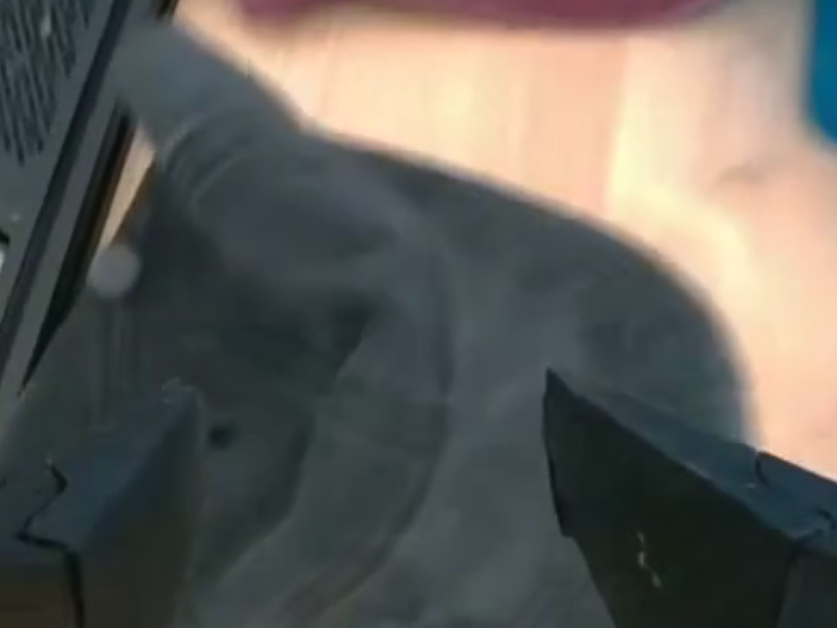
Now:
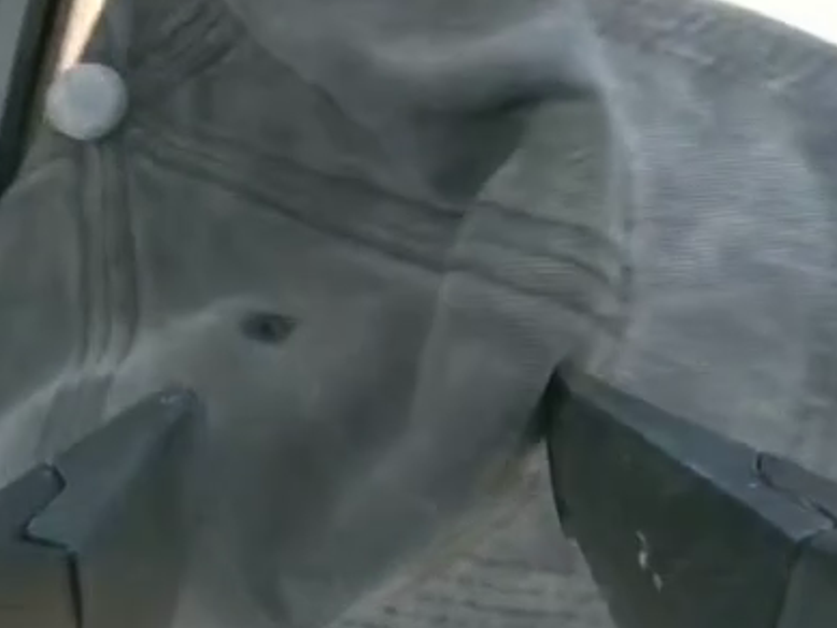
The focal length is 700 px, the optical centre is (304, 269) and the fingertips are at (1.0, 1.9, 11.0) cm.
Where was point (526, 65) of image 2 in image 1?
[367, 288]
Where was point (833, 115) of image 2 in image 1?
[608, 305]
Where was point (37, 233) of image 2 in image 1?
[74, 362]
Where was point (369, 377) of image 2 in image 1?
[279, 471]
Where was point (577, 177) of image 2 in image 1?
[398, 360]
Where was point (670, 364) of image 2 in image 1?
[473, 476]
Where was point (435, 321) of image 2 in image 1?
[311, 445]
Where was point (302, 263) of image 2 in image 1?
[250, 391]
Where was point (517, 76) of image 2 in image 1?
[362, 294]
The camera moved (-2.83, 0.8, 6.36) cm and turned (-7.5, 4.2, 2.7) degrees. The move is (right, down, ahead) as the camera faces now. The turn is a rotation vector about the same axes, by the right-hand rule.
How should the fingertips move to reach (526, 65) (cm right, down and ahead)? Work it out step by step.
Same point in image 1: (367, 288)
Lens distortion: small
Corrected for the turn = (367, 288) rotated by (7.5, -4.2, -2.7) degrees = (314, 194)
Parallax in x = 314 − 526 = -212 px
Pixels from centre = 314 − 304 = 10 px
Depth = (focal length × move right − pixels from centre × move ahead) ÷ parallax = (700 × (-2.83) − 10 × 6.36) ÷ (-212) = (-1981 − 63.6) ÷ (-212) = -2044.6 ÷ (-212) = 9.6 cm
Right of the camera = (x − centre x) × depth ÷ focal length = (526 − 304) × 9.6 ÷ 700 = 3.0 cm
Down from the camera = (y − centre y) × depth ÷ focal length = (65 − 269) × 9.6 ÷ 700 = -2.8 cm
Offset = (right, down, depth) − fingertips = (3.0, -2.8, 9.6) − (1.0, 1.9, 11.0) = (2.0, -4.7, -1.4) cm
Is that point where the fingertips would close? no
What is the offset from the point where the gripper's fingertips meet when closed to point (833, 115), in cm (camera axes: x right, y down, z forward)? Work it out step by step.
Same point in image 1: (608, 305)
Lens distortion: small
Corrected for the turn = (608, 305) rotated by (7.5, -4.2, -2.7) degrees = (549, 201)
Parallax in x = 549 − 833 = -284 px
Pixels from centre = 549 − 304 = 245 px
Depth = (focal length × move right − pixels from centre × move ahead) ÷ parallax = (700 × (-2.83) − 245 × 6.36) ÷ (-284) = (-1981 − 1558.2) ÷ (-284) = -3539.2 ÷ (-284) = 12.5 cm
Right of the camera ≈ 9.6 cm
Down from the camera ≈ -2.8 cm
Offset = (right, down, depth) − fingertips = (9.6, -2.8, 12.5) − (1.0, 1.9, 11.0) = (8.6, -4.7, 1.5) cm
Is that point where the fingertips would close? no
